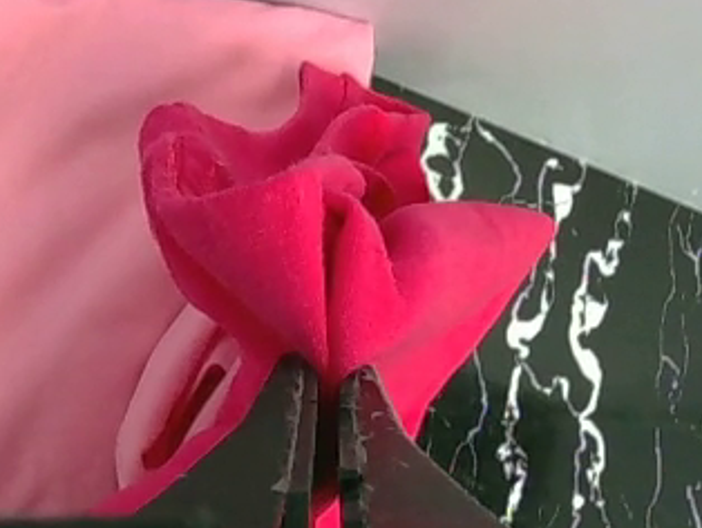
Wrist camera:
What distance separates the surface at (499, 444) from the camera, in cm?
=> 42.3
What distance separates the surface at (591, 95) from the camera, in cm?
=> 39.3
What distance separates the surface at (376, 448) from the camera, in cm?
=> 9.9
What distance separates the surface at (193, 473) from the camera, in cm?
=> 9.2
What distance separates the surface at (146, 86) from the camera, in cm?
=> 33.1
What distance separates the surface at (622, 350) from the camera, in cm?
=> 46.7
